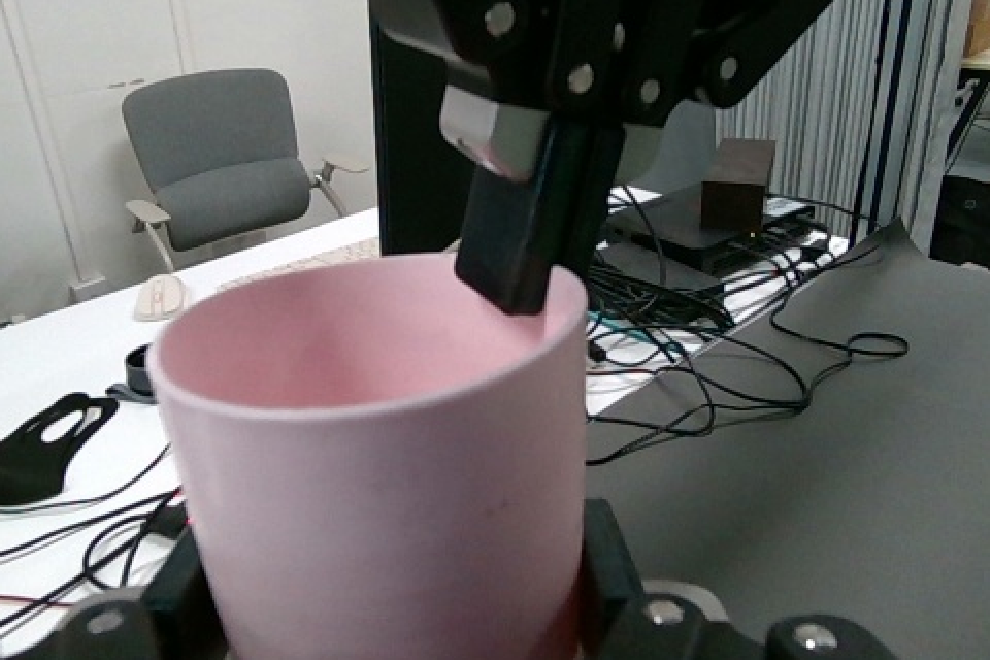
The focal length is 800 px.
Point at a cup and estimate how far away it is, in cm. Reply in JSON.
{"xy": [374, 425], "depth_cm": 9.1}
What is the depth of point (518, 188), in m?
0.142
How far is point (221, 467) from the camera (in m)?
0.099
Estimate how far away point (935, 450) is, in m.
0.708
